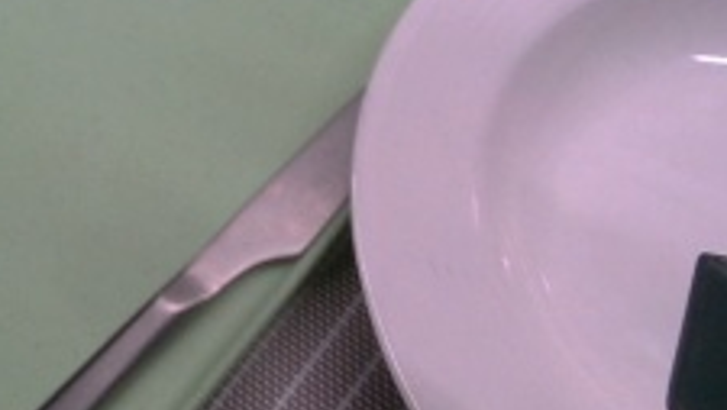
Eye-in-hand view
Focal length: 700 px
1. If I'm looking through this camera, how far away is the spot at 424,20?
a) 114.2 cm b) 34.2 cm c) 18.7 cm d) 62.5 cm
c
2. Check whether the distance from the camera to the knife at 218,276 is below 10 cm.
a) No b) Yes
a
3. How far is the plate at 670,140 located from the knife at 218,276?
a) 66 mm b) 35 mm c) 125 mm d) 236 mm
c
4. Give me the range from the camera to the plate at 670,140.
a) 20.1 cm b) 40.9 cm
a
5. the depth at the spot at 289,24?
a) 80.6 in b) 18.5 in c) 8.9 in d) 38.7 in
c
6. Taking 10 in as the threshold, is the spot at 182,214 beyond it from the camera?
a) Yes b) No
b
